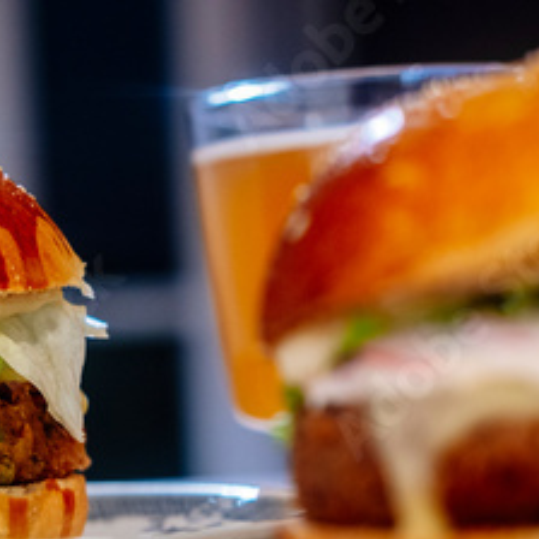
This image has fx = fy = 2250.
Operator: How far away does the surface at (528, 121) sit from the point where this was shot in centimetres?
Robot: approx. 34.2 cm
Operator: Could you estimate how far the glass of beer @ (263, 191) is from the camera in centimetres?
Robot: approx. 62.0 cm
Operator: Any idea how far the surface at (410, 369) is from the glass of beer @ (263, 191) in centimetres?
Robot: approx. 28.5 cm
Operator: camera to the surface at (410, 369) distance pls
(Unit: centimetres)
Robot: approx. 34.0 cm
